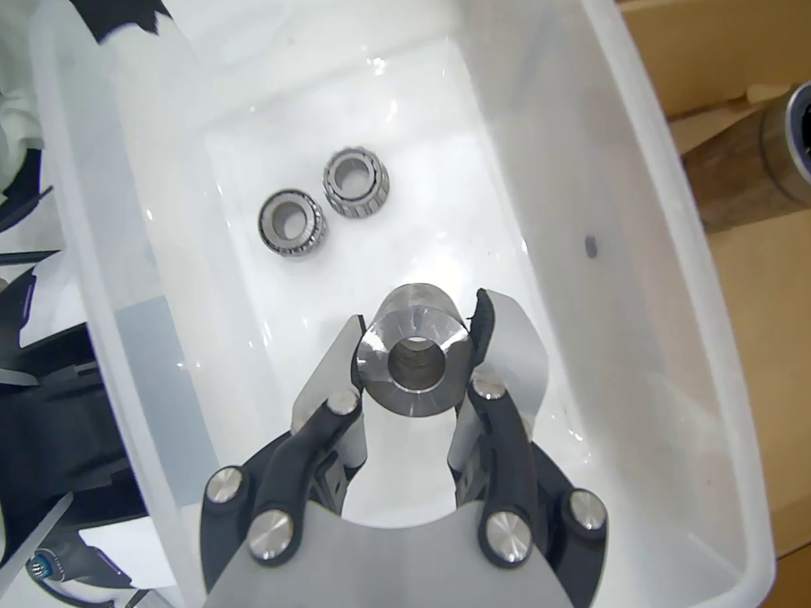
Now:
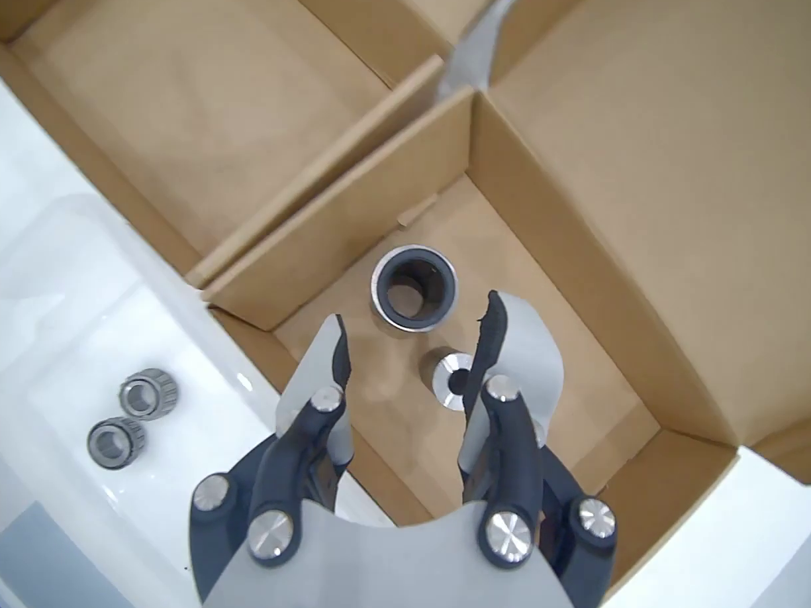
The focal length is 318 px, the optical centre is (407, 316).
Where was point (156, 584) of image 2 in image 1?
[254, 419]
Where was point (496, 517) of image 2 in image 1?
on the gripper
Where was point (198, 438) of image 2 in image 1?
[386, 262]
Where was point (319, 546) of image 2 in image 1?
on the gripper
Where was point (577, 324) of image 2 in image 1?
out of view
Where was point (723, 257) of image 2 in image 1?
out of view
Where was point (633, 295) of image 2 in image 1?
out of view
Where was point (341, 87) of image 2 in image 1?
out of view
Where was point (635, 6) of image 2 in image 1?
out of view
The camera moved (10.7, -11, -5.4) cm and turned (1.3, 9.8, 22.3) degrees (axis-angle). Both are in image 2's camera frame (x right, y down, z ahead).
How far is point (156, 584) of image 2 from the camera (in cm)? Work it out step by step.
Same point in image 1: (254, 419)
Lens distortion: too large to triangulate
Depth ≈ 23.3 cm
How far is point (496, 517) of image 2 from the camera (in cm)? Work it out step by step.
Same point in image 1: it moves with the camera, so can't triangulate
Depth ≈ 5.8 cm
